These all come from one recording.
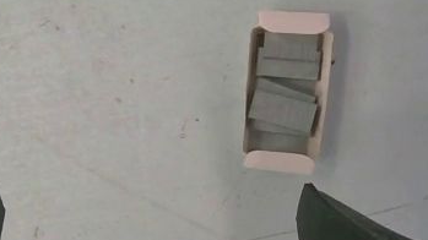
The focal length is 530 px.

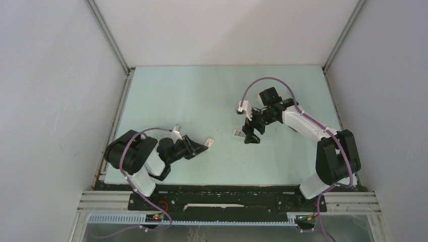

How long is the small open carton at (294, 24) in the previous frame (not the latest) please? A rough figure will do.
6 centimetres
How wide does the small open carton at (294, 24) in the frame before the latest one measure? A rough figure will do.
3 centimetres
